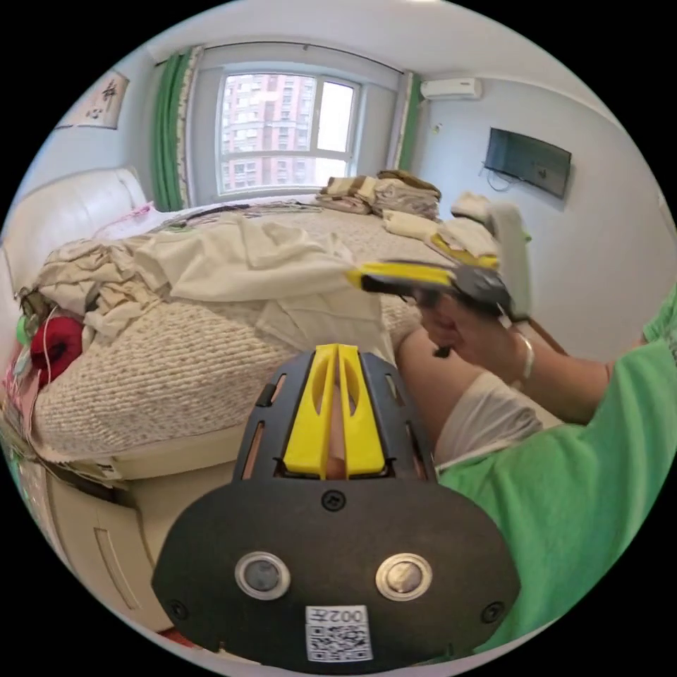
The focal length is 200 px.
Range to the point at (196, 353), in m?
About 0.305 m

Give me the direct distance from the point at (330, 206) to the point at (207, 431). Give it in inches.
About 59.0 in

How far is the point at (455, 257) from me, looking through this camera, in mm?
About 741 mm

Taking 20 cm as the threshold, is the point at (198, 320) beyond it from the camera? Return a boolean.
True

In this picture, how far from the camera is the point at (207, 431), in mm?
About 355 mm

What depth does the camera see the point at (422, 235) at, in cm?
About 89.2 cm

